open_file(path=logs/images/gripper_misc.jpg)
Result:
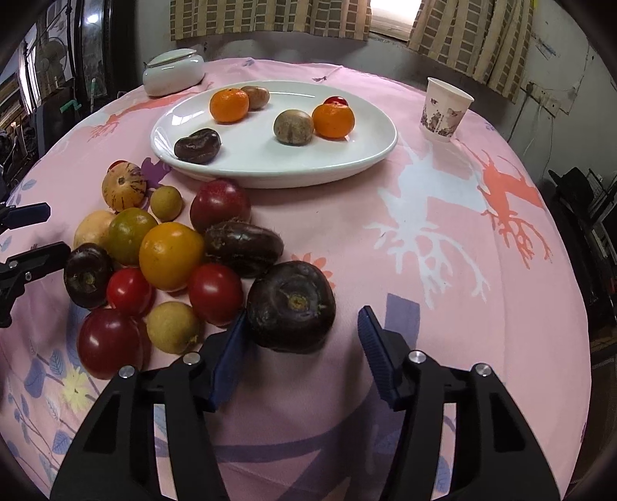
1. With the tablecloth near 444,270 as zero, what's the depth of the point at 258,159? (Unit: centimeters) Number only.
4.9
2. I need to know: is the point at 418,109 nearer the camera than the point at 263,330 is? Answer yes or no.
No
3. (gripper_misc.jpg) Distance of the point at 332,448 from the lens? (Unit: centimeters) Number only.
8.6
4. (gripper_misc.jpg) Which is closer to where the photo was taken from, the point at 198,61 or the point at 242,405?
point at 242,405
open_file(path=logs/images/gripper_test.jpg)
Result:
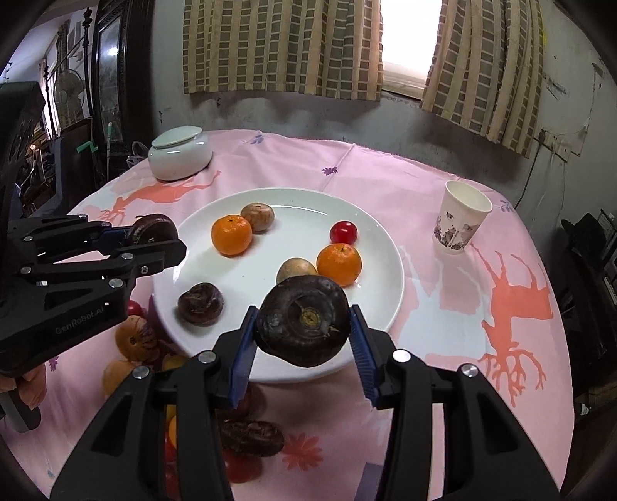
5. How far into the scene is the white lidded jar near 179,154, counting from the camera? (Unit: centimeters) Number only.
37.0
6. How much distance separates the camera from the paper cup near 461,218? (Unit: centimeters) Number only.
24.1
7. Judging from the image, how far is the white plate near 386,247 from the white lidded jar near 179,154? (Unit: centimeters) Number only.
38.5
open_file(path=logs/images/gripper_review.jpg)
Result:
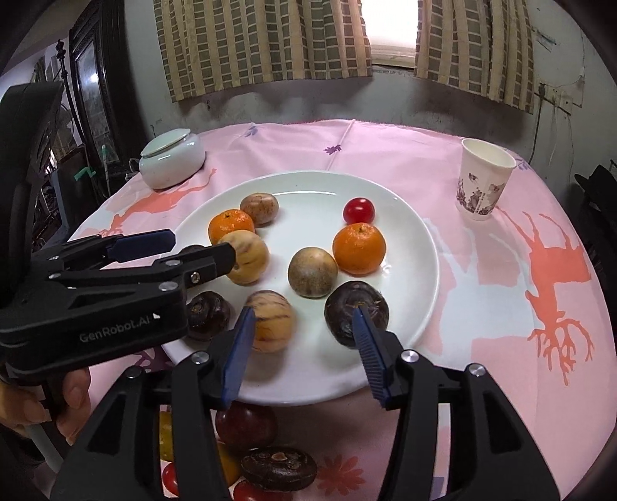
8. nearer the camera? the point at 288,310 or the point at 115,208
point at 288,310
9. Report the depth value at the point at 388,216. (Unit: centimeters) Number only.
22.9
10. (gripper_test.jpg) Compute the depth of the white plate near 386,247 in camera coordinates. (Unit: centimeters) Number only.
25.3
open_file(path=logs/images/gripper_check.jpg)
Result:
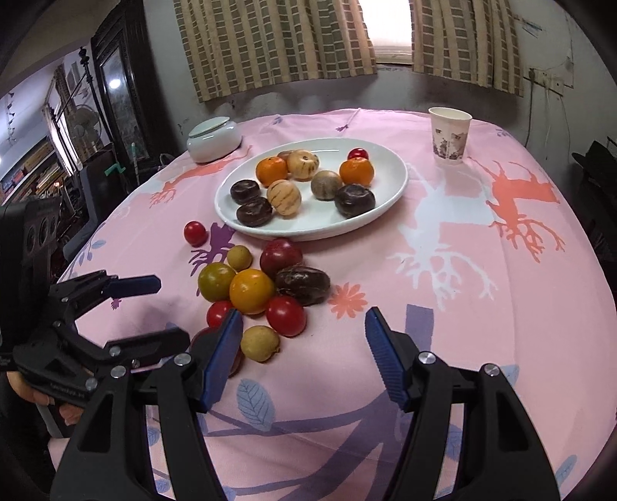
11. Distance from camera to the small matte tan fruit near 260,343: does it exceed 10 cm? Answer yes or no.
Yes
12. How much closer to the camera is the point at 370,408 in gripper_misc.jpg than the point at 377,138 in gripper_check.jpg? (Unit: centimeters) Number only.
30.2
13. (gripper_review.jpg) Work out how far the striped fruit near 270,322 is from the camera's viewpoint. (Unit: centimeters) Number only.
13.0
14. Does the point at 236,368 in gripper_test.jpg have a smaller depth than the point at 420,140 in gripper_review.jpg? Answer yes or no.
Yes
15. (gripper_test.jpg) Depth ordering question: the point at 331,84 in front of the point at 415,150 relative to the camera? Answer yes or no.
Yes
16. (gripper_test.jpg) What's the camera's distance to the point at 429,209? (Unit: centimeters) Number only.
34.7
